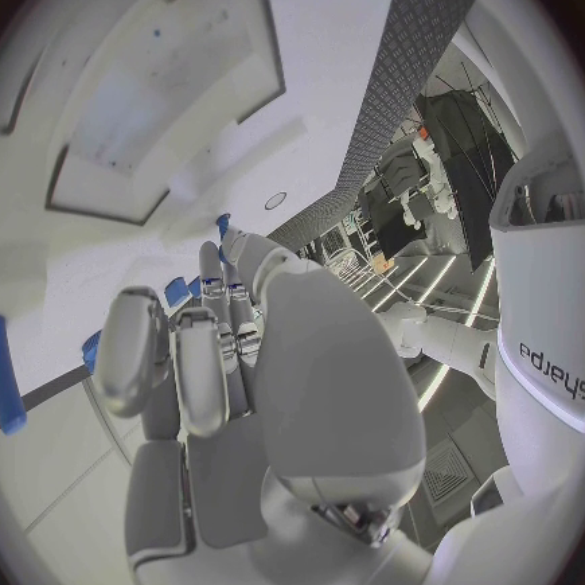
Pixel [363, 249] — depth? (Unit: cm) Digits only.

295.9

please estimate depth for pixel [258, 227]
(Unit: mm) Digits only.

188

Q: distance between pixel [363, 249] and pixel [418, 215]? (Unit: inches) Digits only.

44.7

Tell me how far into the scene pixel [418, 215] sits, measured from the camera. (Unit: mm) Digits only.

1900

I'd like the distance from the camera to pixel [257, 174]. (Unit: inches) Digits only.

4.1

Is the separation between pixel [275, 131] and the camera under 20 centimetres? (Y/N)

Y

